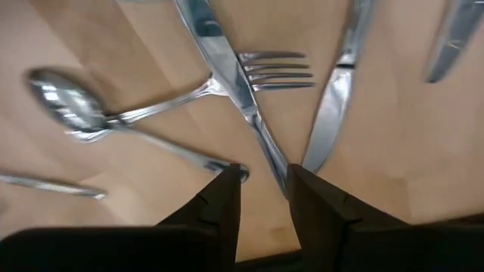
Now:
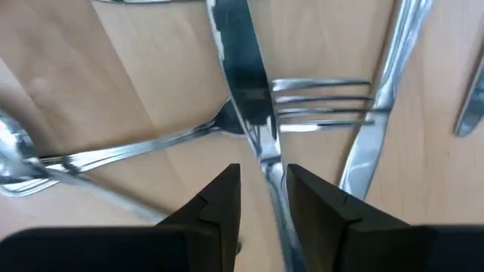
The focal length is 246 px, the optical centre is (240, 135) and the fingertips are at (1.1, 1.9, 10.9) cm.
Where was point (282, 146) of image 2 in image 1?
[257, 101]
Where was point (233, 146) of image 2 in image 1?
[226, 103]
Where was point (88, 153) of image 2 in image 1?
[132, 112]
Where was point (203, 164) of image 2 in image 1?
[210, 115]
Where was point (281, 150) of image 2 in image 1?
[258, 105]
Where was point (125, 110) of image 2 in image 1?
[151, 78]
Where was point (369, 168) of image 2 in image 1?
[340, 113]
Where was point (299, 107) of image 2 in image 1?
[260, 74]
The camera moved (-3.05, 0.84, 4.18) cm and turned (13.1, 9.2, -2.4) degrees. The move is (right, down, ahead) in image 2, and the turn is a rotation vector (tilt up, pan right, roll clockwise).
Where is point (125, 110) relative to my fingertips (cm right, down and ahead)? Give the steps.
Match in image 1: (151, 78)
Lens distortion: small, but the point shifts too little to triangulate reliably
Estimated depth ~ 12.4 cm
Right of the camera = (x - centre x) * depth / focal length = (125 - 240) * 12.4 / 246 = -5.8 cm
Down from the camera = (y - centre y) * depth / focal length = (110 - 135) * 12.4 / 246 = -1.3 cm
From the fingertips = (right, down, depth) - fingertips = (-5.8, -1.3, 12.4) - (1.1, 1.9, 10.9) = (-6.9, -3.2, 1.5) cm
Between the fingers? no
